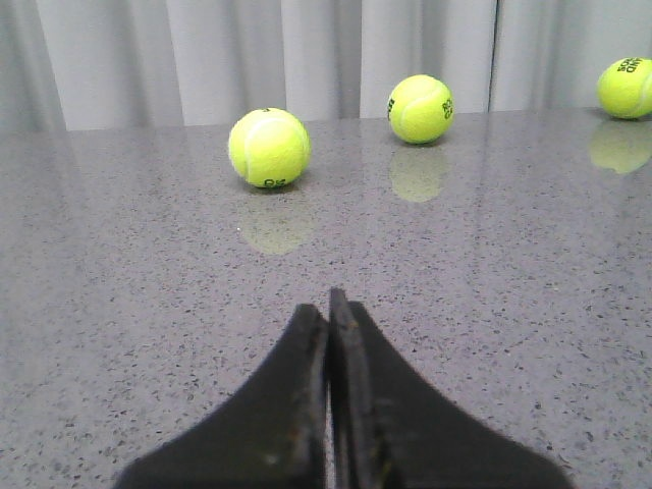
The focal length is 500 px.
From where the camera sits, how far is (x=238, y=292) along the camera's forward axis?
0.927ft

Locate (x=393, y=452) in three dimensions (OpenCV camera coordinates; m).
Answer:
(0.008, 0.028, 0.062)

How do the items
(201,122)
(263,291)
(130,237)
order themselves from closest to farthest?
(263,291) → (130,237) → (201,122)

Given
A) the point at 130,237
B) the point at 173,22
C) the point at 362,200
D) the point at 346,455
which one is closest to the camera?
the point at 346,455

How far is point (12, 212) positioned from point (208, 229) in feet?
0.59

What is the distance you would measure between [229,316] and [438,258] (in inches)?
5.10

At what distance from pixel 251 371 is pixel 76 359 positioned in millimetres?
87

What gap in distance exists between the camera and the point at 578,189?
38.9cm

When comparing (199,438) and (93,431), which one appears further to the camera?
(93,431)

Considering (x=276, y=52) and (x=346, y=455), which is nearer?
(x=346, y=455)

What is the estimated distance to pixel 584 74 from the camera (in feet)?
2.09

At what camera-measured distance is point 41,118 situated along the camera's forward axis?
67.9 centimetres

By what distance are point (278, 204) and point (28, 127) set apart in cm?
47.0

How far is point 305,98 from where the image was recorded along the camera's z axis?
0.64 meters

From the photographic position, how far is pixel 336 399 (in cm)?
10.7

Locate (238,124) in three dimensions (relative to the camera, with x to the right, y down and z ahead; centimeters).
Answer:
(-7.2, -8.0, 41.0)

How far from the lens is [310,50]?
61.6cm

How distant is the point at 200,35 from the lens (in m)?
0.61

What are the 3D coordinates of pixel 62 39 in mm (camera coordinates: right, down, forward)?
(-321, -222, 612)

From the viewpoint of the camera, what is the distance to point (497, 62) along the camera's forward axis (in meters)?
0.62

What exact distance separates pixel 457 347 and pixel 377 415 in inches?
6.70

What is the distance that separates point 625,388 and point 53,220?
390 mm

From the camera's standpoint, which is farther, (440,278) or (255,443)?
(440,278)
